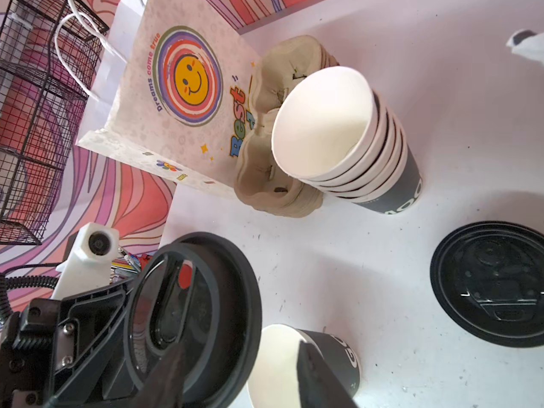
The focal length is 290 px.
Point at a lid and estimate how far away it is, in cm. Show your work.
Position in the image: (507, 282)
Opposite edges: (485, 339), (529, 228)
Size in pixels = √((529 - 485)² + (339 - 228)²) = 119 px
Physical size ≈ 9.1 cm
Distance = focal length × physical size / size in pixels = 290 × 9.1 / 119 = 22.2 cm
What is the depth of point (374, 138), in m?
0.216
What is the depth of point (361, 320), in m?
0.337
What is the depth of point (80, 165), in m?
0.615
